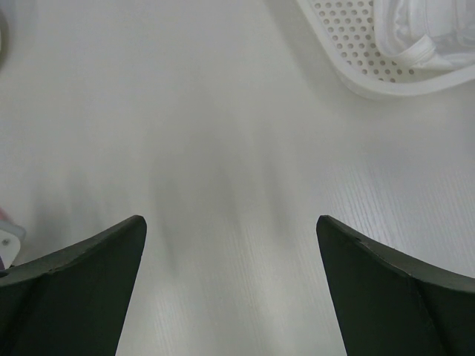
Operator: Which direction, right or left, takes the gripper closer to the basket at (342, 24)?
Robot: Right
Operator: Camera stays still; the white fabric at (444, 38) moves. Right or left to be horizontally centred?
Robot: Left
